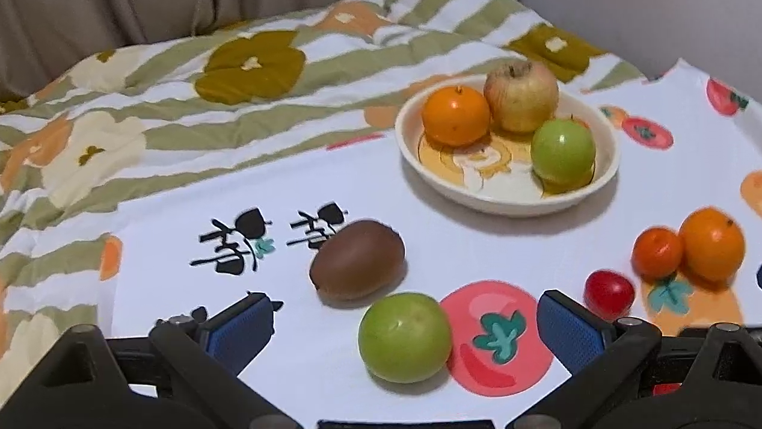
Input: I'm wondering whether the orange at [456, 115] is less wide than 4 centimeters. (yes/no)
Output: no
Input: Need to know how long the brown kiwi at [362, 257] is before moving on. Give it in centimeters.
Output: approx. 6.4 centimeters
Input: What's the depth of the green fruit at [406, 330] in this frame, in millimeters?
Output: approx. 225 millimeters
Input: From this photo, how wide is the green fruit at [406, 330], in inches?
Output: approx. 2.0 inches
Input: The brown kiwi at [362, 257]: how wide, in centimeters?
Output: approx. 4.6 centimeters
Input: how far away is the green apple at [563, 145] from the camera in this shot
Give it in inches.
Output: approx. 13.2 inches
